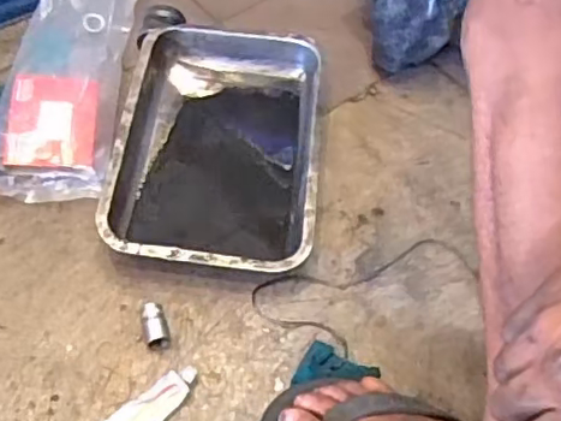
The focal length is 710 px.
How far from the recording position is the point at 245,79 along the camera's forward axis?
878 millimetres

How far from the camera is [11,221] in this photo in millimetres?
764

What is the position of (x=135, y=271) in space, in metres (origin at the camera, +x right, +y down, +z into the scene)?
(-0.152, 0.064, 0.730)

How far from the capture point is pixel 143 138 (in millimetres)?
806

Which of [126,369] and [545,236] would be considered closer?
[545,236]

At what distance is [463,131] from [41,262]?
0.50 metres

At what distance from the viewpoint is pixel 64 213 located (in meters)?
0.77

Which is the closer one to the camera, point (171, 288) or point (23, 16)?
point (171, 288)

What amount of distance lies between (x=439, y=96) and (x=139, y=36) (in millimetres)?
378

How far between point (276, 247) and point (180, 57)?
0.924 ft

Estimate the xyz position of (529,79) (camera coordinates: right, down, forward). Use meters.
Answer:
(0.122, -0.064, 0.357)

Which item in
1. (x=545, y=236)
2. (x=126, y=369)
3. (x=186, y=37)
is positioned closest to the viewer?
(x=545, y=236)

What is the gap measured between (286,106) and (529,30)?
1.722 ft

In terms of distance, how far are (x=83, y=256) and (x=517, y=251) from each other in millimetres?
482

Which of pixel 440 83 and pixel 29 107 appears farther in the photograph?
pixel 440 83

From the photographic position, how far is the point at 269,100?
34.01 inches

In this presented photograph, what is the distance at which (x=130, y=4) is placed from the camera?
98.1 cm

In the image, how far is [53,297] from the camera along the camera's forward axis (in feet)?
2.33

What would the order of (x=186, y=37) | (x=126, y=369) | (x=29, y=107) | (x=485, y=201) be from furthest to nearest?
(x=186, y=37) > (x=29, y=107) > (x=126, y=369) > (x=485, y=201)

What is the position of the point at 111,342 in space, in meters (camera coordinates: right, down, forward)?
(-0.166, 0.129, 0.680)

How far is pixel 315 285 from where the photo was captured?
2.386 ft

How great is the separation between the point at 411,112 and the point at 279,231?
0.743ft

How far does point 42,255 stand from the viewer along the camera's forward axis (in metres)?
0.74
